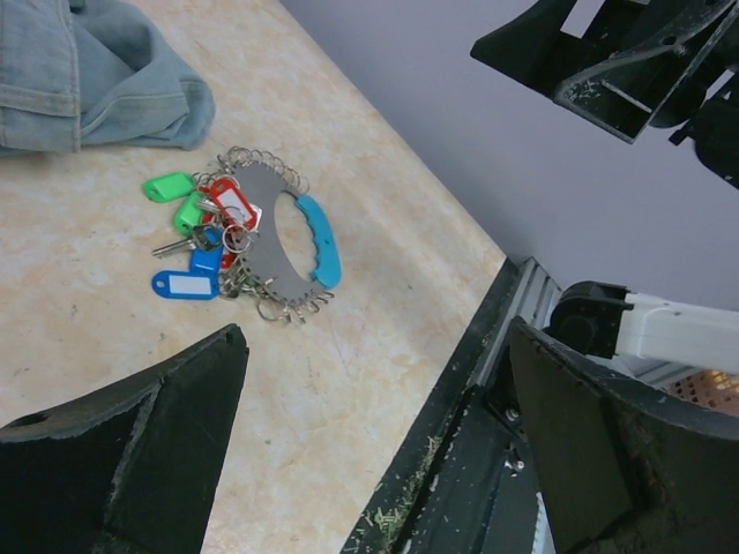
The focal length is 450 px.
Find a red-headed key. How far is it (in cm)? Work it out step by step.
Location: (229, 199)
Edges: (216, 179), (252, 229)
Apparent span = √((252 − 216)² + (229 − 179)²) = 62 px
Real span ≈ 5.0 cm
Depth = focal length × real span / apparent span = 450 × 5.0 / 62 = 36.3 cm
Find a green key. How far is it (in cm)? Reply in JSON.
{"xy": [170, 187], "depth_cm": 37.3}
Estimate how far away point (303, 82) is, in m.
0.640
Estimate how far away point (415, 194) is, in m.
0.668
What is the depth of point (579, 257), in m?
0.778
